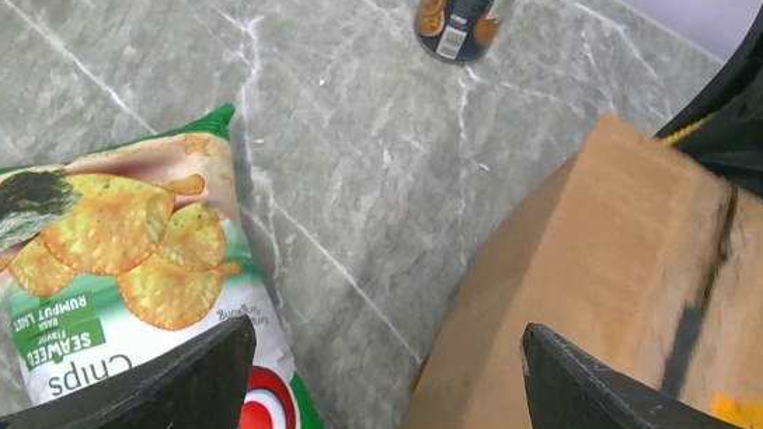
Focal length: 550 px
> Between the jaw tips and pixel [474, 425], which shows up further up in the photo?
the jaw tips
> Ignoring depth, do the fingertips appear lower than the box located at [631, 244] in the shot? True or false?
true
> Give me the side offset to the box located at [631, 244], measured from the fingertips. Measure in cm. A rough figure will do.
right: 11 centimetres
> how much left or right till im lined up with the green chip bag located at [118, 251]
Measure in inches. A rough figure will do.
left: 6 inches
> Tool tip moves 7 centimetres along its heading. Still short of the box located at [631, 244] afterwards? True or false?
true
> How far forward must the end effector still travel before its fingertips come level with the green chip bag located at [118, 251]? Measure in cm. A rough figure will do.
11 centimetres
